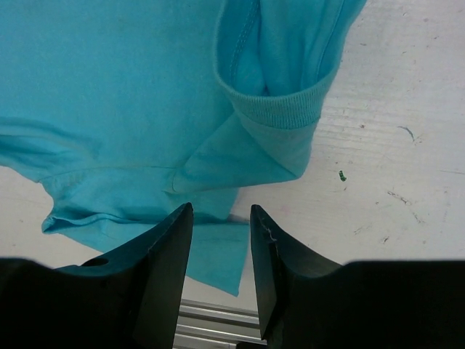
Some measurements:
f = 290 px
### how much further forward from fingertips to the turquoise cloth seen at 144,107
The turquoise cloth seen at 144,107: 3 inches.

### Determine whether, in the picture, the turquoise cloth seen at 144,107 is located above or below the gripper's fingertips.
The turquoise cloth seen at 144,107 appears above the gripper's fingertips in the picture.

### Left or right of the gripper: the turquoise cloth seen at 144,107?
Easy: left.

